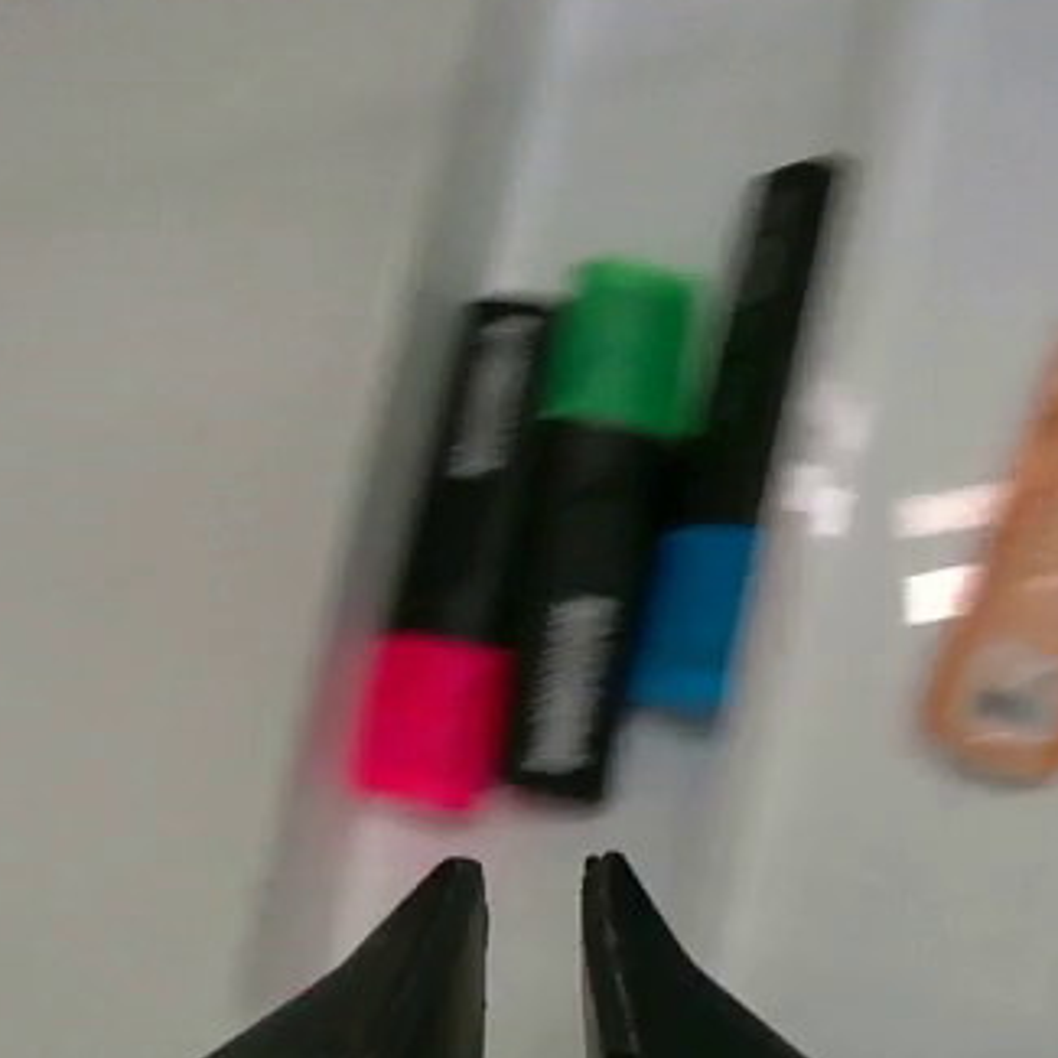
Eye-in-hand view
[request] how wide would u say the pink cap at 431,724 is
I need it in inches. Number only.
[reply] 1.1
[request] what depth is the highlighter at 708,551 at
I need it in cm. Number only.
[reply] 23.7
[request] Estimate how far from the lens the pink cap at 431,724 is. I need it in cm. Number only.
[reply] 25.1
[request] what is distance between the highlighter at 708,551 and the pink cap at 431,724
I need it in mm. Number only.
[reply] 63
